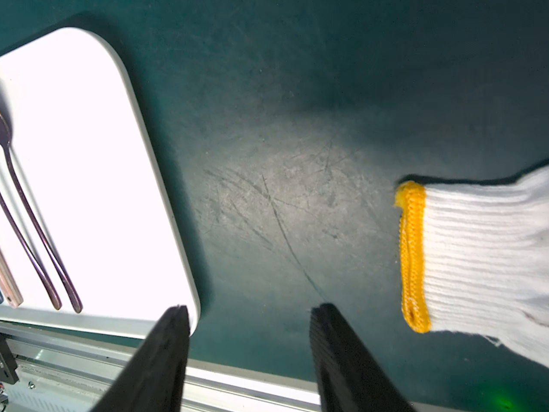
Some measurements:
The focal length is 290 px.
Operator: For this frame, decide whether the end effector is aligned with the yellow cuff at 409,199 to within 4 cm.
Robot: No.
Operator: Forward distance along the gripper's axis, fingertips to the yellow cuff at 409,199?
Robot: I'd say 60 mm.
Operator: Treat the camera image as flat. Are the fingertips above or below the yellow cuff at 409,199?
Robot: The fingertips appear below the yellow cuff at 409,199 in the camera image.
